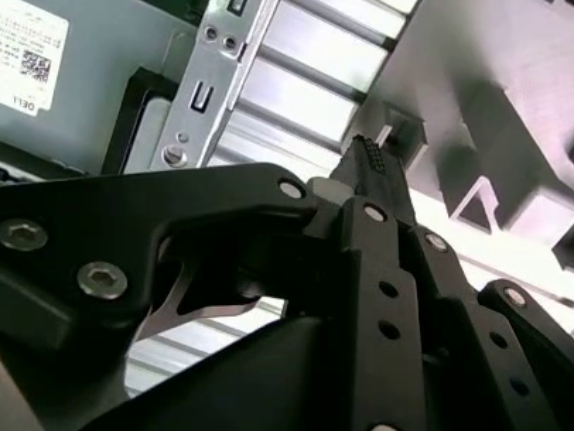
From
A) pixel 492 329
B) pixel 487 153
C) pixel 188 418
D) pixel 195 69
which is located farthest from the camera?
pixel 487 153

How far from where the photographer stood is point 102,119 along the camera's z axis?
0.221 meters

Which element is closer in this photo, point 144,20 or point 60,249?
point 60,249

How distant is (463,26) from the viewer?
335mm

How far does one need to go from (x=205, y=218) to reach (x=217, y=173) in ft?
0.052

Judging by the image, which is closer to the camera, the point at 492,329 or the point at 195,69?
the point at 492,329

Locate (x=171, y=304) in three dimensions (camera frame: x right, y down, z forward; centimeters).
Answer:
(-2.1, 1.6, 10.5)

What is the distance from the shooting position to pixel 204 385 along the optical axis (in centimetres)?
7.2

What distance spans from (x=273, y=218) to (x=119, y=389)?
0.146 ft

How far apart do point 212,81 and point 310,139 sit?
200 millimetres

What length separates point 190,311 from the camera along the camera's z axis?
11.1 cm

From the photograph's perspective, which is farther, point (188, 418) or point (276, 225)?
point (276, 225)

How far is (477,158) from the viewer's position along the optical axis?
1.185 feet

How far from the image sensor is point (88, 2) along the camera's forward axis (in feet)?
0.652

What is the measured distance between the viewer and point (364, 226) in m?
0.115

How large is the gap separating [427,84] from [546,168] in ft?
0.418

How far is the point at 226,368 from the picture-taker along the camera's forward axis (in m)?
0.076

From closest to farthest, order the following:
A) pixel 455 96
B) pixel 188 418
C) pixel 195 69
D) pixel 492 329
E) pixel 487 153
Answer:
pixel 188 418, pixel 492 329, pixel 195 69, pixel 487 153, pixel 455 96

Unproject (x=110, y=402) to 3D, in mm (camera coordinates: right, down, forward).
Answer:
(-24, 25, 77)

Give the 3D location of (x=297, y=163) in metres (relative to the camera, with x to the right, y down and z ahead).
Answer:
(0.008, -0.038, 0.403)

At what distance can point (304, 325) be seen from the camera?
0.295ft

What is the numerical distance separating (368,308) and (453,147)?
31.3 centimetres
